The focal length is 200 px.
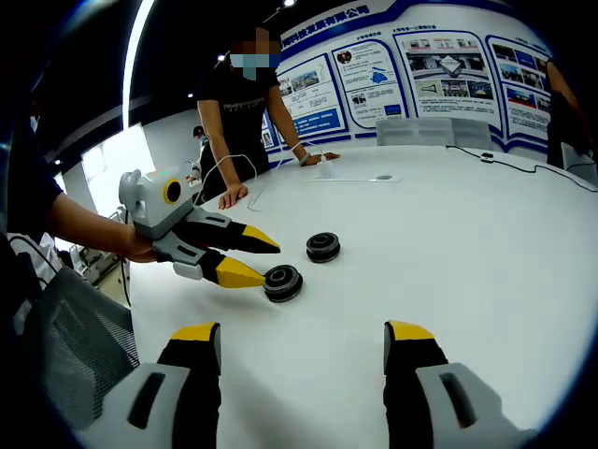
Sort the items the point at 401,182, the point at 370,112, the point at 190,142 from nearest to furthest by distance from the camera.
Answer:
the point at 401,182 → the point at 370,112 → the point at 190,142

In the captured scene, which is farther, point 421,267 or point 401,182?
point 401,182

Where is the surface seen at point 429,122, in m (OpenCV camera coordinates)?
(0.626, -0.543, 0.721)

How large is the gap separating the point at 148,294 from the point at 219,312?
0.198 metres

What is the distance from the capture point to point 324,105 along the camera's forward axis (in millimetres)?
2020

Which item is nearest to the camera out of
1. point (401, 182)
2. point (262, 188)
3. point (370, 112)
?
point (401, 182)

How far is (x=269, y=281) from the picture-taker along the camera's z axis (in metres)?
0.204

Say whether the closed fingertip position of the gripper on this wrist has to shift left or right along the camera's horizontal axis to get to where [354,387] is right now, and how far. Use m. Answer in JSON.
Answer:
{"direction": "right", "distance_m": 0.032}

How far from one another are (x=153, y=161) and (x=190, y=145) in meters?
0.913

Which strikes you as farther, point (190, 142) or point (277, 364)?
point (190, 142)

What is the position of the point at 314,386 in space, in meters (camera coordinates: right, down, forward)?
(0.008, 0.112, 0.111)

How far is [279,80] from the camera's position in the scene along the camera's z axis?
2.110 metres

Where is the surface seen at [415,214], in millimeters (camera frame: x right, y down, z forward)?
(179, -27, 278)

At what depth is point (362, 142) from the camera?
2.055 m

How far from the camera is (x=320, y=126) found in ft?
7.349

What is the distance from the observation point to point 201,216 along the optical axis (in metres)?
0.219

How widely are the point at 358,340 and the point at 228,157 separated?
29.14 inches

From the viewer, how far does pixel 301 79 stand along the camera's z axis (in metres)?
1.944

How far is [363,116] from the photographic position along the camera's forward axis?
72.74 inches

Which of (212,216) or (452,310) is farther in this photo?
(212,216)

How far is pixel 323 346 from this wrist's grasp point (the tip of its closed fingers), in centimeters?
3.8

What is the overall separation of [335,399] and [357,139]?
2.382 metres

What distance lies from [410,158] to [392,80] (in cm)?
157.1

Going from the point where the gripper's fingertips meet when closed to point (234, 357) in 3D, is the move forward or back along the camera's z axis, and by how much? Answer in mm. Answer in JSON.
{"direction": "forward", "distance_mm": 20}

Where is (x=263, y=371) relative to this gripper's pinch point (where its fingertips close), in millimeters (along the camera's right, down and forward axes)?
(-37, 53, 5)

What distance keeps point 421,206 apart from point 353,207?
127 mm

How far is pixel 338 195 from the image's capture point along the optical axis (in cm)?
42.5
